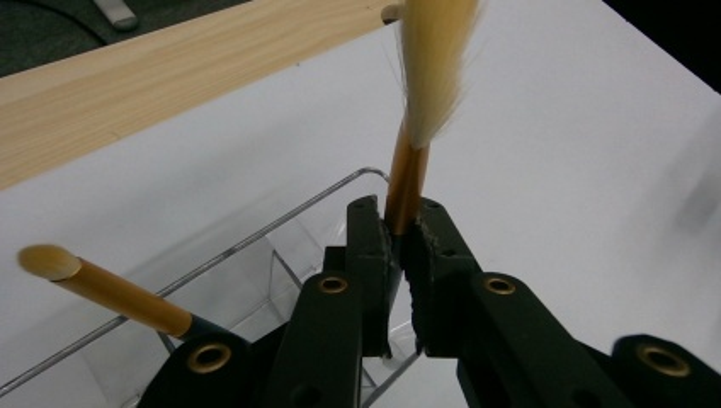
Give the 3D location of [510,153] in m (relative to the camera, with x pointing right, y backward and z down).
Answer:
(0.120, -0.295, -0.040)

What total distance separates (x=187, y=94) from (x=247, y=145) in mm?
77

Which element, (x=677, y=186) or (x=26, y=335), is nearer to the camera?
(x=26, y=335)

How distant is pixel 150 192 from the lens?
21.4cm

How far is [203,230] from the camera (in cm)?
21.2

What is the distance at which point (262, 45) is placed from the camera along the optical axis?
0.313 metres

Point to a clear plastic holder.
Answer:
[255,243]

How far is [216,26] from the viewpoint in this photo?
311 millimetres

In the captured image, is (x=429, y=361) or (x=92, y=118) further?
(x=92, y=118)

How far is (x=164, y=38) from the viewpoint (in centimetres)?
29.3

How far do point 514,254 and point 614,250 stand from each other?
8.8 centimetres

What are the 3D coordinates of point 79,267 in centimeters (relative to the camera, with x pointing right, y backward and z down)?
(-5.7, -7.5, 1.3)

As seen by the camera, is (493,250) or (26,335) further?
(493,250)

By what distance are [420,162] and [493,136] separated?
0.773 feet

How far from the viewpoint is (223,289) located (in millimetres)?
199

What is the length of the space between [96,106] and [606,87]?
44.6cm

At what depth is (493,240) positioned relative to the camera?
254mm

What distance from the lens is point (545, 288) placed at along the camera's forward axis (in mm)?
247

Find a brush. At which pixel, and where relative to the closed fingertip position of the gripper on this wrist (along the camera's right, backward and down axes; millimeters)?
(407, 174), offset (2, 24, -15)
